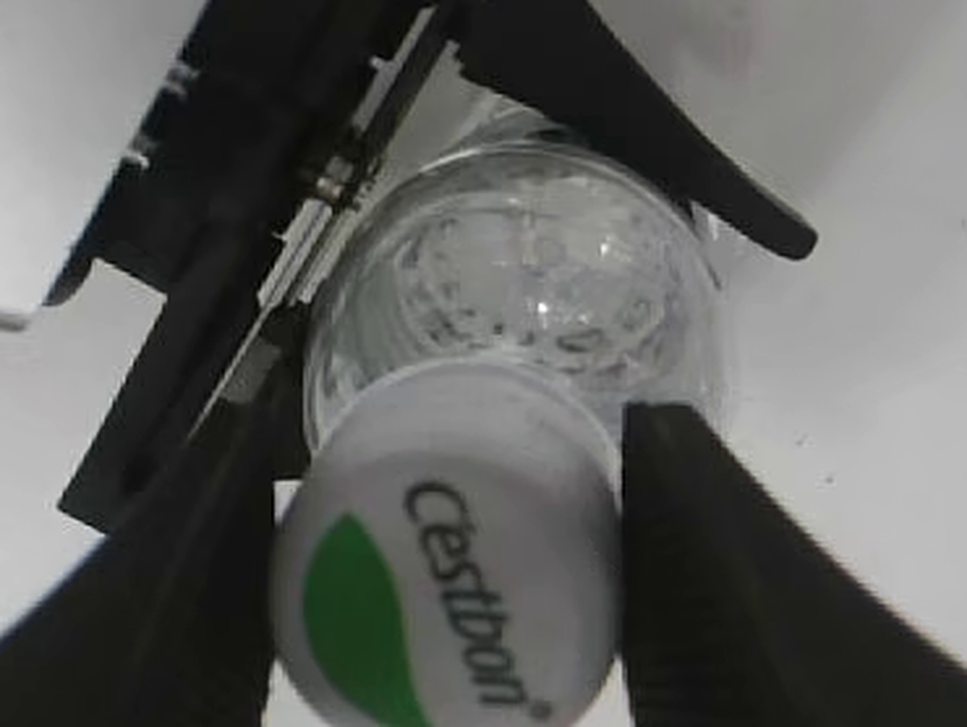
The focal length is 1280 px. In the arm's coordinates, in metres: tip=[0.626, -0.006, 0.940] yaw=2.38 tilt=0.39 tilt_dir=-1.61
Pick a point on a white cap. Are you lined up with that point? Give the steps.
White cap: at (448, 602)
Where the gripper would land: (454, 503)
Gap right in the image ≈ 0.010 m
Gap up in the image ≈ 0.011 m (measured in the arm's xy plane; from this camera angle, the point appears below the landing spot)
Image right, in the arm's axes = (cos(yaw), sin(yaw)) = (cos(2.38), sin(2.38)) = (-0.724, 0.690)
Image up, in the arm's axes = (-sin(yaw), cos(yaw)) = (-0.690, -0.724)
Move = gap right × image right + gap up × image up = 0.010 × (-0.724, 0.690) + 0.011 × (-0.690, -0.724) = (-0.015, -0.001) m
Target = tip + move = (0.626, -0.006) + (-0.015, -0.001) = (0.611, -0.007) m
Length of the move = √((-0.015)² + (-0.001)²) = 0.015 m
Lined up (within 0.02 m)? 0.015 < 0.02, so yes
